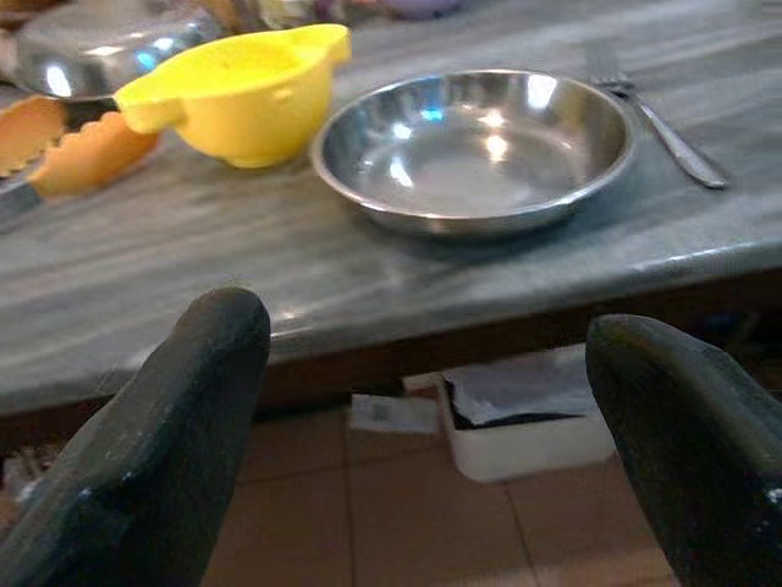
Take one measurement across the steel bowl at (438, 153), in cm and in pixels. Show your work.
Actual size ≈ 15.7 cm
Edge pixels: (310, 153), (631, 153)
Apparent size = 631 - 310 = 321 px
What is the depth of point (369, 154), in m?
0.292
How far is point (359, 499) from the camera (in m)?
0.871
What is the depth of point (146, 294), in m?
0.242
